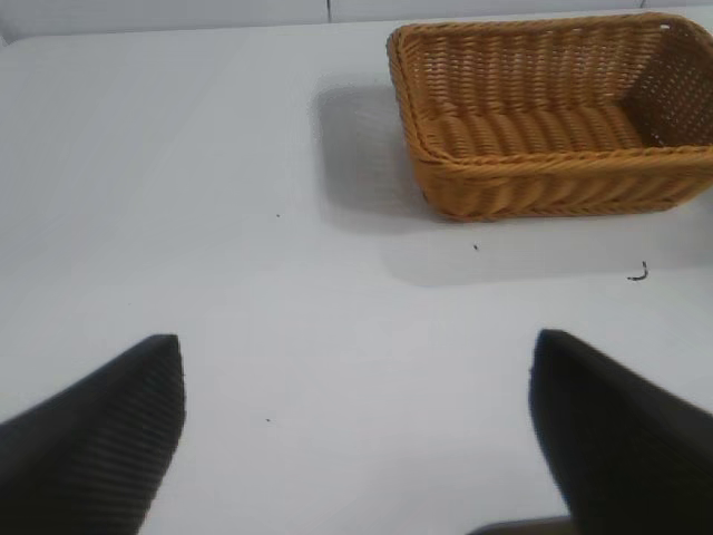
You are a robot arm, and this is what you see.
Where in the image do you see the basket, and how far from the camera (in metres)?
[557, 166], 0.36 m

